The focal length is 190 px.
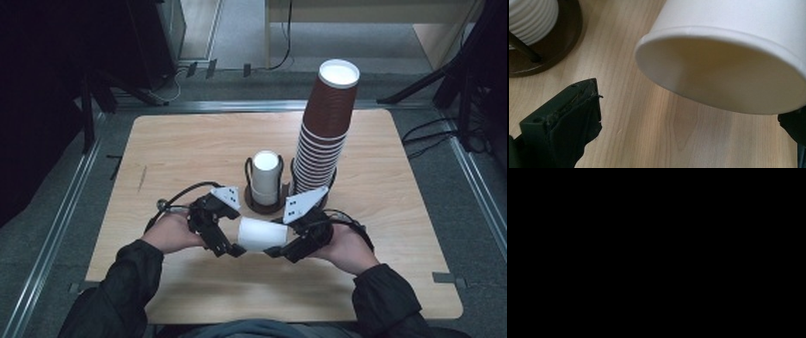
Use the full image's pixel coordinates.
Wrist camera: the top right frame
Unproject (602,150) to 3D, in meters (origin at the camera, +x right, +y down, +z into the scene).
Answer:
(-0.047, 0.056, 0.163)

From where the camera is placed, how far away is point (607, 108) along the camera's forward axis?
171mm

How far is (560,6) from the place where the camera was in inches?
6.94

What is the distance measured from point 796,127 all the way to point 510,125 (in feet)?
0.641

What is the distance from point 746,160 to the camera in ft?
0.580

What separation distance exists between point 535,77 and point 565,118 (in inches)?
5.12

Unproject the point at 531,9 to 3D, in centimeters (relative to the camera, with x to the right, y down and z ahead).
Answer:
(-9.0, -5.4, 13.9)

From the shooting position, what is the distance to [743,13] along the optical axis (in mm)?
53

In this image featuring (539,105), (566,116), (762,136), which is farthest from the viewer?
(762,136)

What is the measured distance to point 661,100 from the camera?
180 millimetres

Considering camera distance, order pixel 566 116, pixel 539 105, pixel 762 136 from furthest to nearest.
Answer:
pixel 762 136, pixel 539 105, pixel 566 116

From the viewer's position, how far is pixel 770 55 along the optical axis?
1.98 inches

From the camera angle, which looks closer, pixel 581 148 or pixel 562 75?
pixel 581 148

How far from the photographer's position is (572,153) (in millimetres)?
70

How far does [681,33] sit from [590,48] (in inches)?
5.66

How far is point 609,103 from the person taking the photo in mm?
173

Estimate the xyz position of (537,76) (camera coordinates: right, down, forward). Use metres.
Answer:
(-0.105, -0.007, 0.170)

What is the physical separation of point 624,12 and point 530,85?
0.111 metres

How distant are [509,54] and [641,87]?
112 mm

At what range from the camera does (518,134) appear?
15.7 centimetres

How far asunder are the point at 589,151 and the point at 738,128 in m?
0.141

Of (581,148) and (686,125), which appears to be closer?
(581,148)
